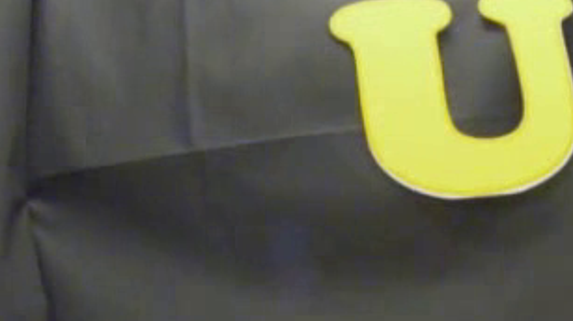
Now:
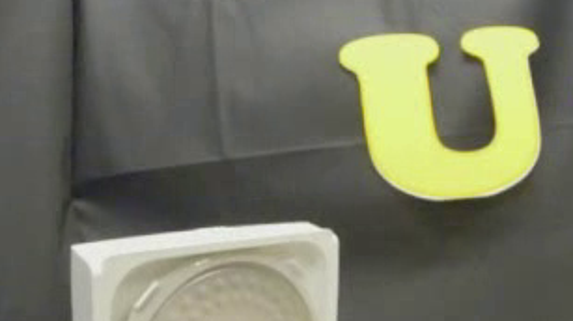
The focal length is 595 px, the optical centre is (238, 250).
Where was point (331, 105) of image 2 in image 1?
[321, 83]
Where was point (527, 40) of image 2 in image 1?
[558, 2]
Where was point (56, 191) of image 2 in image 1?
[4, 192]
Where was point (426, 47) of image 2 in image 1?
[436, 11]
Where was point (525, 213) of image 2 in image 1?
[561, 214]
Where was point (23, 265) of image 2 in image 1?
out of view
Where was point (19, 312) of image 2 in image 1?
out of view
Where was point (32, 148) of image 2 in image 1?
out of view
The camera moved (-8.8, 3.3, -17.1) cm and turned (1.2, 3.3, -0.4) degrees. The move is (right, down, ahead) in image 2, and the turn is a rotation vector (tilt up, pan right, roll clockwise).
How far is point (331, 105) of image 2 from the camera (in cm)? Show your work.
Same point in image 1: (321, 83)
Lens distortion: too large to triangulate
Estimated depth ≈ 101.3 cm
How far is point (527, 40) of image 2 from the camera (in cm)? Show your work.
Same point in image 1: (558, 2)
Lens distortion: too large to triangulate
Estimated depth ≈ 91.1 cm
